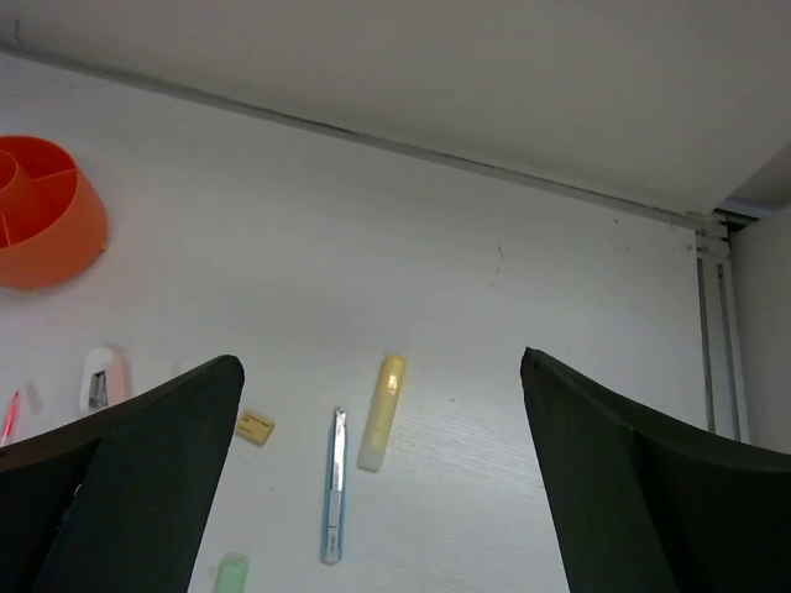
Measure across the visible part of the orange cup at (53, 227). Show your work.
Real size ≈ 14.8 cm
Endpoints: (53, 143), (53, 283)
Apparent size = 283 − 143 = 140 px
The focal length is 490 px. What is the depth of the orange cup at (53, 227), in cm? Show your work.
Depth = focal length × real size ÷ apparent size = 490 × 14.8 ÷ 140 = 51.8 cm
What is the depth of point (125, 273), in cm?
55.4
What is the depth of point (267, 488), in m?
0.466
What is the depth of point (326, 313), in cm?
55.7
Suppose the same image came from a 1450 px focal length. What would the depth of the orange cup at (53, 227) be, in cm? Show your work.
Depth = focal length × real size ÷ apparent size = 1450 × 14.8 ÷ 140 = 153.3 cm
